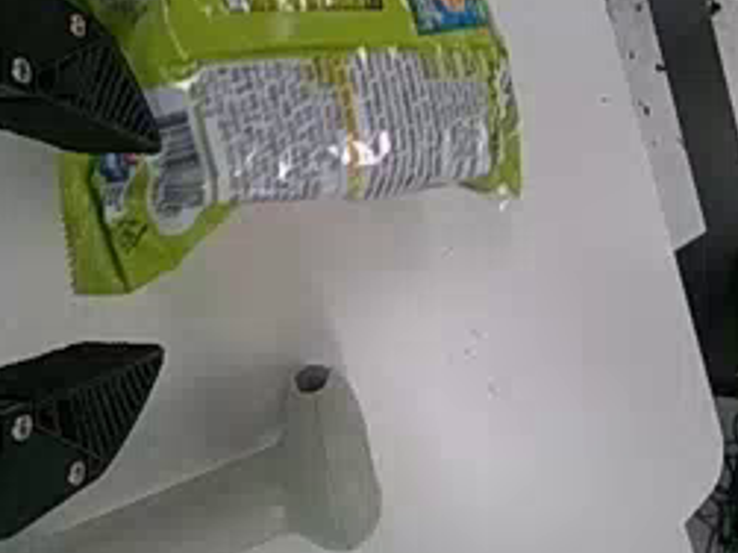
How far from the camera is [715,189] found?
76.68 inches

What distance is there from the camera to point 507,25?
0.41 m

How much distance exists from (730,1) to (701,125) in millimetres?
496

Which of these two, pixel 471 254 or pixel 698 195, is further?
pixel 698 195

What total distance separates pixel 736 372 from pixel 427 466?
1.96 m

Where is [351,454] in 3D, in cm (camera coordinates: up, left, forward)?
(-6.8, 0.7, 24.7)

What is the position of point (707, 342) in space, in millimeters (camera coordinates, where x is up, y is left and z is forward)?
(-193, -995, 1884)

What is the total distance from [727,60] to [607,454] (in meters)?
2.04

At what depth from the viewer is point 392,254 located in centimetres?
35.2

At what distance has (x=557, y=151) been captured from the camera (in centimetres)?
42.8

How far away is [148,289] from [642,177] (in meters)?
0.37

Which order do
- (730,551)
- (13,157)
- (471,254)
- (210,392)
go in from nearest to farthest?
1. (13,157)
2. (210,392)
3. (471,254)
4. (730,551)

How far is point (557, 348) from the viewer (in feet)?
1.38

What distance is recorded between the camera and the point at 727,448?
1.92 meters

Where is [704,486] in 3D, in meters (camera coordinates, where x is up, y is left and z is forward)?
(-0.165, -0.263, 0.508)

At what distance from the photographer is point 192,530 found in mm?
237

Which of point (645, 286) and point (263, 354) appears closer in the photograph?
point (263, 354)

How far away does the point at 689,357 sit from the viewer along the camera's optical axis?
1.645 ft

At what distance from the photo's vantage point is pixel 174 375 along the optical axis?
0.29 meters

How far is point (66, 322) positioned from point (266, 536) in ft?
0.39

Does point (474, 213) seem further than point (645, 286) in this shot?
No

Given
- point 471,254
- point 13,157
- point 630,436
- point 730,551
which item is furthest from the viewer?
point 730,551

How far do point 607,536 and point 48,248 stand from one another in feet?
1.29
